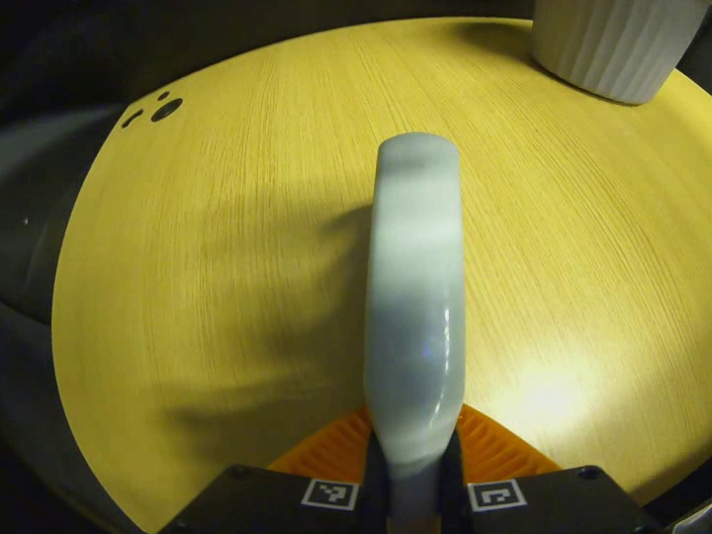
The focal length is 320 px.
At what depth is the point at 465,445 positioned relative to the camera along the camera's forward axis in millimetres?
89

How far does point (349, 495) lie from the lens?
0.064 metres

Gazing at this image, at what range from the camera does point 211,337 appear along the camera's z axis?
0.188m

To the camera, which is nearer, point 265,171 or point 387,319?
point 387,319

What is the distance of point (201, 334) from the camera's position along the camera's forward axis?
0.623ft

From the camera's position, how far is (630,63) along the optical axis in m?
0.144

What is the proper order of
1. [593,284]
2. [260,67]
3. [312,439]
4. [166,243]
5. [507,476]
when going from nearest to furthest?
[507,476]
[312,439]
[593,284]
[166,243]
[260,67]

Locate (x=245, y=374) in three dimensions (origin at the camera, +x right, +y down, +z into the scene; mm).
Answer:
(-69, 73, 174)

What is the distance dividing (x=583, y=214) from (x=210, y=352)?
10.60 inches

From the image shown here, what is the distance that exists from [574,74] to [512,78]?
0.226 feet

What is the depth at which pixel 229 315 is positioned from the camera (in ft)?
0.624

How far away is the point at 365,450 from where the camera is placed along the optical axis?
92mm

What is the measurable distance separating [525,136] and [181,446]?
1.201ft

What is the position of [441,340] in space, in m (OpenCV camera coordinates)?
(0.026, 0.026, 0.094)

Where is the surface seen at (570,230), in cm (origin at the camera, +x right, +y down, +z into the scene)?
(13.6, -2.6, 16.8)

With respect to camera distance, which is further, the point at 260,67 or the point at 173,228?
the point at 260,67

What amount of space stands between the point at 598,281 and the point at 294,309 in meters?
0.188

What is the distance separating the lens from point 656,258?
0.478 feet

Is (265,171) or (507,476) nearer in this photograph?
(507,476)

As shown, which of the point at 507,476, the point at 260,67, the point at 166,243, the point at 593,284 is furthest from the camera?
the point at 260,67

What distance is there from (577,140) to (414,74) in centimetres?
17.1

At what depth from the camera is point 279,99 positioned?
0.271m

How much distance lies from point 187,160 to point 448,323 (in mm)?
289
